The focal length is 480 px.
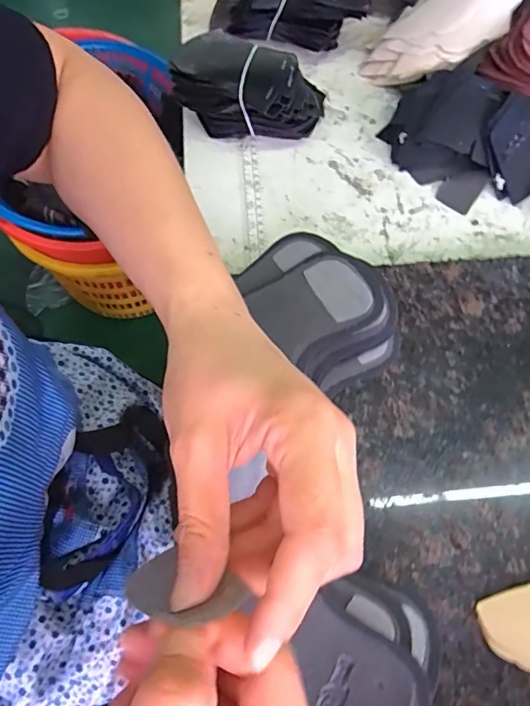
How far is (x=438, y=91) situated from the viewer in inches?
20.26

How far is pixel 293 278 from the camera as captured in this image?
0.383 metres

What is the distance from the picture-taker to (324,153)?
524 millimetres

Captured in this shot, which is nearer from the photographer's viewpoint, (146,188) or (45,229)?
(146,188)

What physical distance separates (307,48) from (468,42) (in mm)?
168

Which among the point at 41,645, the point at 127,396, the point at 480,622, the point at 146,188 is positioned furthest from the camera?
the point at 127,396

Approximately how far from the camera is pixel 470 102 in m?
0.501

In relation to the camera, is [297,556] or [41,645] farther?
[41,645]

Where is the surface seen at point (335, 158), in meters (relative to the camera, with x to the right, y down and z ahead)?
(0.070, -0.197, 0.523)

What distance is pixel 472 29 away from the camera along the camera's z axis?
1.688ft

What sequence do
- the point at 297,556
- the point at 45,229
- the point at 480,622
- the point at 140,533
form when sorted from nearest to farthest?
the point at 297,556 → the point at 480,622 → the point at 140,533 → the point at 45,229

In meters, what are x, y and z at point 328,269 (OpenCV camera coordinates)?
(0.047, -0.062, 0.382)

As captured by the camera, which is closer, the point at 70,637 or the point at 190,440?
the point at 190,440

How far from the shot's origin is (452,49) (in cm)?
52.7

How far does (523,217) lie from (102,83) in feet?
1.296

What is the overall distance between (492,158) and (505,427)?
27.5 cm

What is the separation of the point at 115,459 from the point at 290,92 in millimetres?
378

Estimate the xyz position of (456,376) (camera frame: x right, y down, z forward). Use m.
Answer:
(0.147, 0.021, 0.383)

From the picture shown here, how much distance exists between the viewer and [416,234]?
48.1 centimetres

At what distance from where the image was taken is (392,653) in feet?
0.827

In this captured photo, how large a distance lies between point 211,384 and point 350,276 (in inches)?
8.53

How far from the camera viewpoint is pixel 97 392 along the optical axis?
46.2cm

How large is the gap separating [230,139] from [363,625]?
46.8 cm
